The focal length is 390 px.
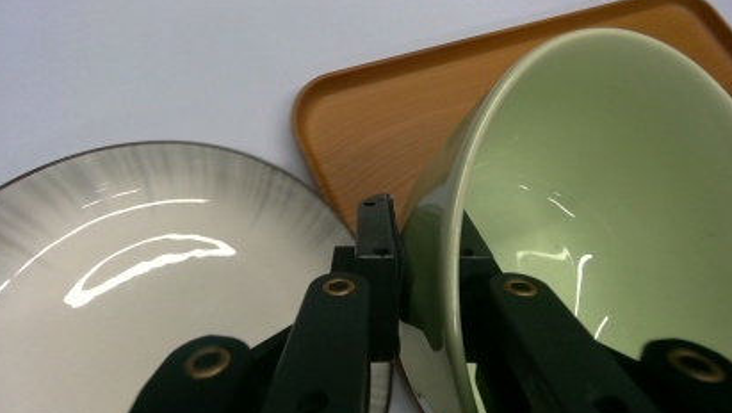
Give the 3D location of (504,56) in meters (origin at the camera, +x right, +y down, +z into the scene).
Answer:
(0.099, -0.107, 0.273)

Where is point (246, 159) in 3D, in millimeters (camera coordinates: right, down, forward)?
(-54, -22, 177)

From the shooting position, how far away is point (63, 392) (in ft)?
0.50

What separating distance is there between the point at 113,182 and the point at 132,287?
0.154 ft

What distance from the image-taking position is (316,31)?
24.6cm

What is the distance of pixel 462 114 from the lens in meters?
0.25

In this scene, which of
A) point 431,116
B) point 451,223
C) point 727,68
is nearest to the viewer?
point 451,223

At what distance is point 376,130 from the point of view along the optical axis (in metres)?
0.23

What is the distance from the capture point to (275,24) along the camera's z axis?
0.790ft

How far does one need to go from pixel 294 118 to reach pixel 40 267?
13.1 centimetres

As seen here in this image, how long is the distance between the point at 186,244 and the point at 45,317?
0.196 ft

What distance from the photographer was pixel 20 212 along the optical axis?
0.15m

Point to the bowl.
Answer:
(606, 200)

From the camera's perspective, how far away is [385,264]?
80 millimetres

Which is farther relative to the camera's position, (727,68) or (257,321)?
(727,68)

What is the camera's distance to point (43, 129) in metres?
0.19

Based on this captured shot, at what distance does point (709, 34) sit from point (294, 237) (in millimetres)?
398

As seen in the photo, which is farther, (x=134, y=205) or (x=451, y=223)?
(x=134, y=205)
